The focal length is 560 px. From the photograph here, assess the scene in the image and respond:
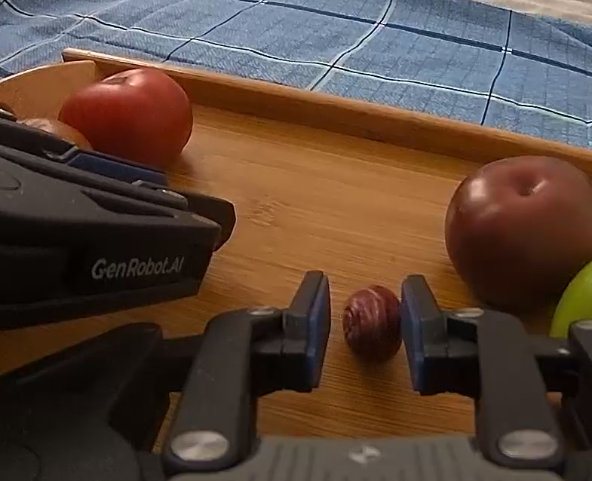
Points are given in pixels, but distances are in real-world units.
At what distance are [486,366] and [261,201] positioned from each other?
0.178 metres

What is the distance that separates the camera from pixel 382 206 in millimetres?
249

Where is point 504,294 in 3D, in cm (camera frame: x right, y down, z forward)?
(7.4, 2.1, 19.3)

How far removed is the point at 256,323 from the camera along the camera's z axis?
0.098 metres

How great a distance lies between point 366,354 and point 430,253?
6.9cm

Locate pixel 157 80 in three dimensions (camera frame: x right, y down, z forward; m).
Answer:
(-0.065, -0.072, 0.247)

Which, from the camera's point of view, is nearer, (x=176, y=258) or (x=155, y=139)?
(x=176, y=258)

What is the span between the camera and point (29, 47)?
0.379 metres

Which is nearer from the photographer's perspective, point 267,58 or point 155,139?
point 155,139

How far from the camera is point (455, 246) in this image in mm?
205

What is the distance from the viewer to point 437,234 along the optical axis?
0.236m

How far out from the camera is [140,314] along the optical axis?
0.198 m

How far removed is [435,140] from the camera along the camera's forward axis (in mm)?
281

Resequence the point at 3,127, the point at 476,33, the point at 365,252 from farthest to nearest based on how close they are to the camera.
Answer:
1. the point at 476,33
2. the point at 365,252
3. the point at 3,127

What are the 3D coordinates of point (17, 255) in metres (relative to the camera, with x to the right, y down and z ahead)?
(-0.043, 0.004, 0.079)

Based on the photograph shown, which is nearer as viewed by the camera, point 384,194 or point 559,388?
point 559,388

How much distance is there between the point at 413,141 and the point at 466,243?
0.100m

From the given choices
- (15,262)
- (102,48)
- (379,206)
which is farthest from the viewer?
(102,48)

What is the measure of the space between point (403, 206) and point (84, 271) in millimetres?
179

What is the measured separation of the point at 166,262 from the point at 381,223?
136mm

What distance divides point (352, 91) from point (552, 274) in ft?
0.675

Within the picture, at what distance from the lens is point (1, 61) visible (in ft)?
1.179

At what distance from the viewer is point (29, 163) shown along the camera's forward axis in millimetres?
115
